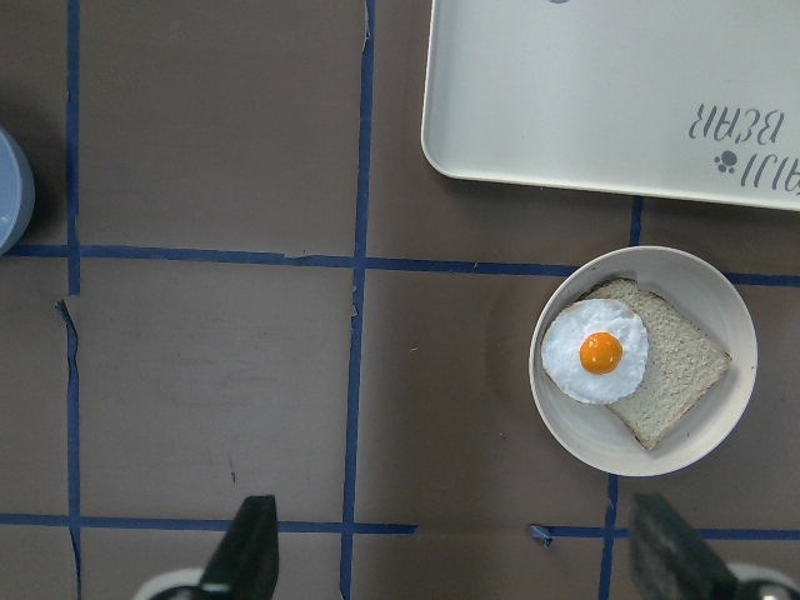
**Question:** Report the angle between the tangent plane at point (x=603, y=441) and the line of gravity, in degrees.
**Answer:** 66°

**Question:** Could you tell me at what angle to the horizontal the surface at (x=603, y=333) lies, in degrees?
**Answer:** 21°

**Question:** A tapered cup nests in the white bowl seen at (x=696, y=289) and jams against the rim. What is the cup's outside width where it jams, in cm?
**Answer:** 19 centimeters

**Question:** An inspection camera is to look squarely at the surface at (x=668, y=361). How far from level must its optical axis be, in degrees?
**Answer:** 87°

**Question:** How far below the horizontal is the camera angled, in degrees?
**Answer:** 84°

